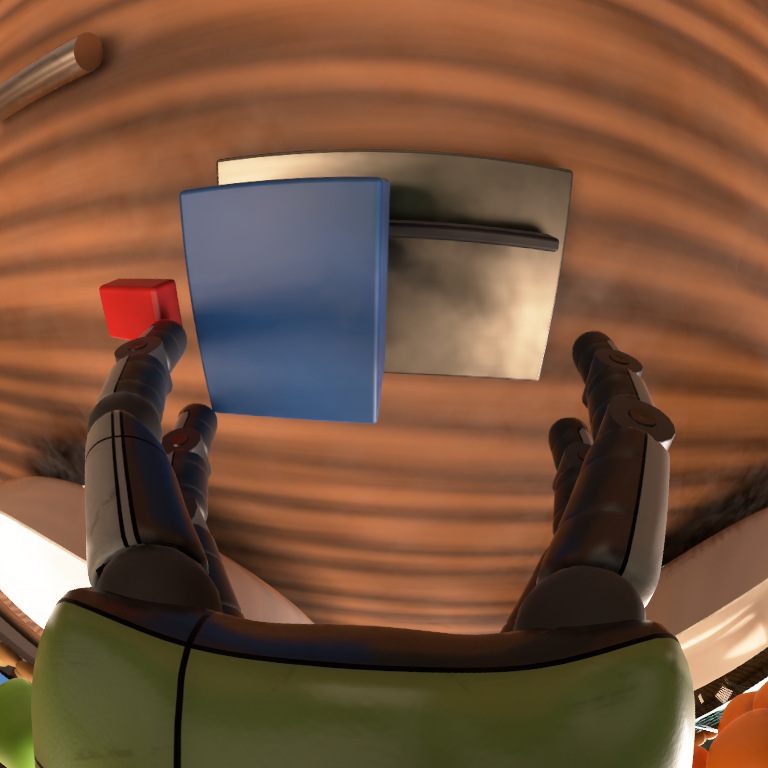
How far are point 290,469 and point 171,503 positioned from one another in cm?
22.8

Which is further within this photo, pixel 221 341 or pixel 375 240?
pixel 221 341

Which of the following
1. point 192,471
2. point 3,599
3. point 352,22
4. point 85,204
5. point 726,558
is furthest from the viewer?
point 3,599

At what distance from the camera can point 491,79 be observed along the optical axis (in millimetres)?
145

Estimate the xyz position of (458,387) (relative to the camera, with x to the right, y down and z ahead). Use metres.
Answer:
(0.045, 0.002, 0.232)

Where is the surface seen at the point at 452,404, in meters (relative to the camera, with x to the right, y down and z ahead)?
(0.043, 0.013, 0.239)

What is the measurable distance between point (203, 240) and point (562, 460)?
14.4 cm

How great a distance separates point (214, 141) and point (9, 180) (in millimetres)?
195

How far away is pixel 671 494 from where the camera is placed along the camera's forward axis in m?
0.28

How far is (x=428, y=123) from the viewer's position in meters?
0.16

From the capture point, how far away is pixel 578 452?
0.394 feet

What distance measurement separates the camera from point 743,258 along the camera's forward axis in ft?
0.56

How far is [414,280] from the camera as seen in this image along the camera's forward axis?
0.622 ft

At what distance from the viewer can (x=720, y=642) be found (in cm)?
38.3

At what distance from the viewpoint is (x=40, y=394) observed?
0.26m

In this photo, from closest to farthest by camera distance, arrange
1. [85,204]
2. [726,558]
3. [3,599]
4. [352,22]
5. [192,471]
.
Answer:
[192,471] → [352,22] → [85,204] → [726,558] → [3,599]

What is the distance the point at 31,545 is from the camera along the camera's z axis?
341 millimetres

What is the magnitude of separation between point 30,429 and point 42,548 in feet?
0.71

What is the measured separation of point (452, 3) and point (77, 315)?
310 mm

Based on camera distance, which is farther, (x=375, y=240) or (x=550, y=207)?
(x=550, y=207)

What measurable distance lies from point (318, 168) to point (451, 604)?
40.7 cm

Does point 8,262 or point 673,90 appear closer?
point 673,90

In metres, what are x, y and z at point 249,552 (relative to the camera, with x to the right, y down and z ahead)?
(-0.130, 0.163, 0.336)
